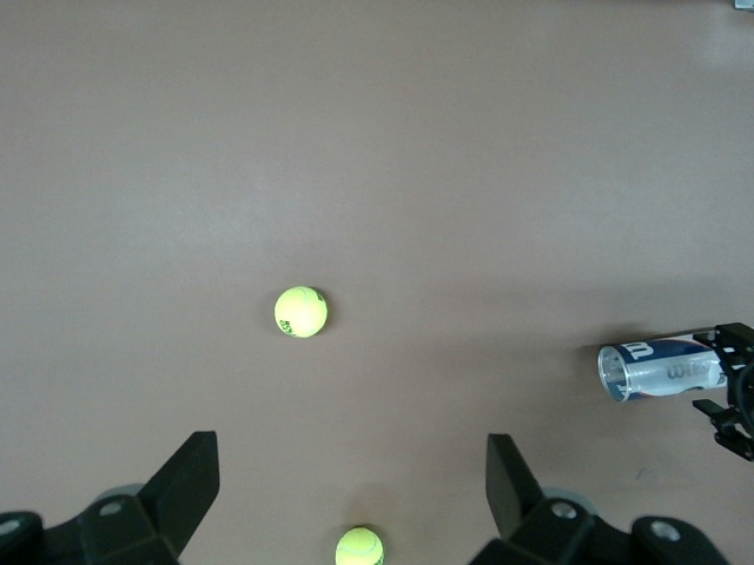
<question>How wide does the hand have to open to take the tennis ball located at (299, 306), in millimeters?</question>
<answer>67 millimeters</answer>
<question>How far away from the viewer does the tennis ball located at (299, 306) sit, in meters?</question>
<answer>0.58 meters</answer>
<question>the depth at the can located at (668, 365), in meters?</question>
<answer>0.56 meters</answer>
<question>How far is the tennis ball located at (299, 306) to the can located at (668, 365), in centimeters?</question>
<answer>47 centimeters</answer>
